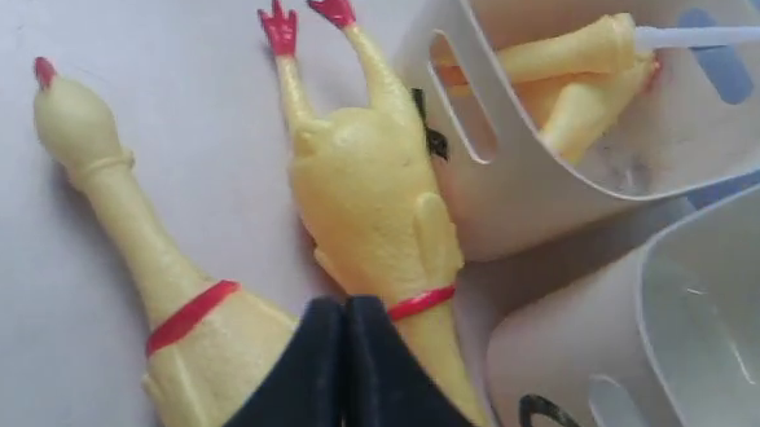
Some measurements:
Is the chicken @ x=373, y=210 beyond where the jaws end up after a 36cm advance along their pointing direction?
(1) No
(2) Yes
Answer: (1)
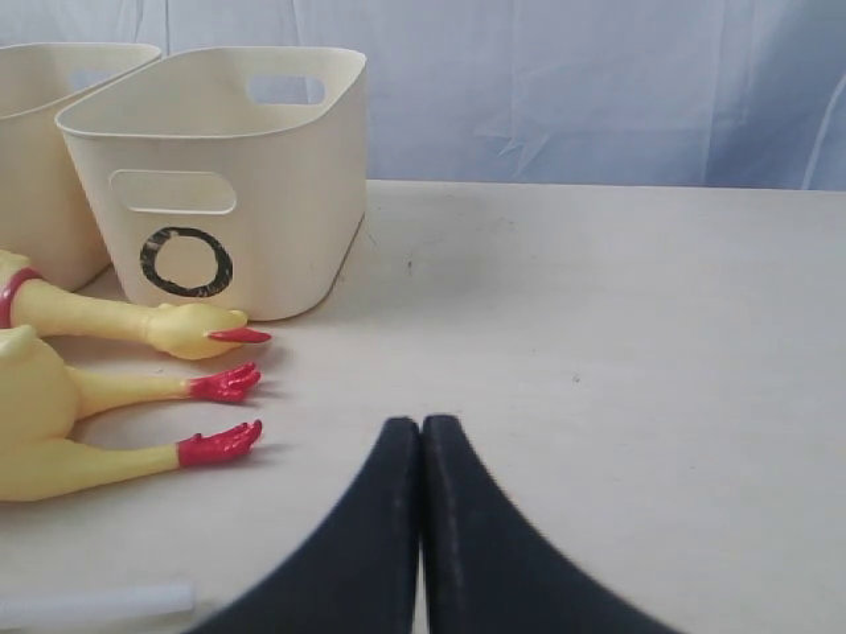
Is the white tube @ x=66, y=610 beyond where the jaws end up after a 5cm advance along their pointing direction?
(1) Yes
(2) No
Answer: (1)
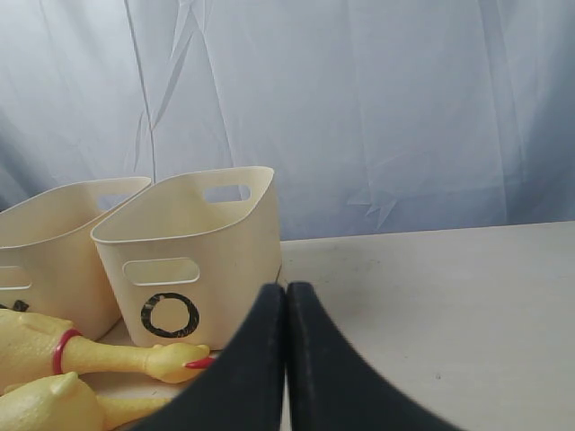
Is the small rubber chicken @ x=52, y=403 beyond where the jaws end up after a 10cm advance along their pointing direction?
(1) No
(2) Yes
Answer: (2)
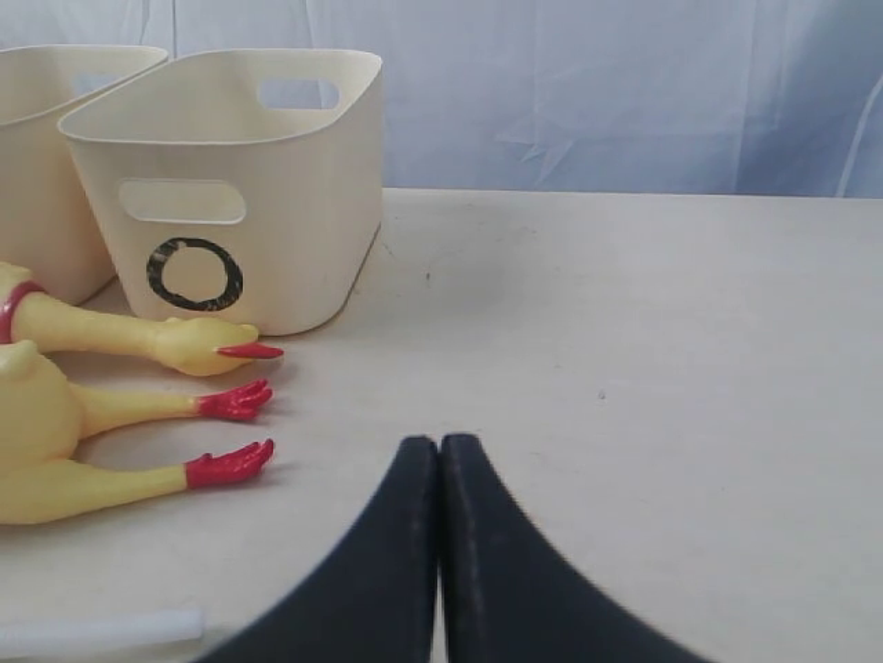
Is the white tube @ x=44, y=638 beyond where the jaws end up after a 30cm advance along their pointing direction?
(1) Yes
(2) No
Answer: (2)
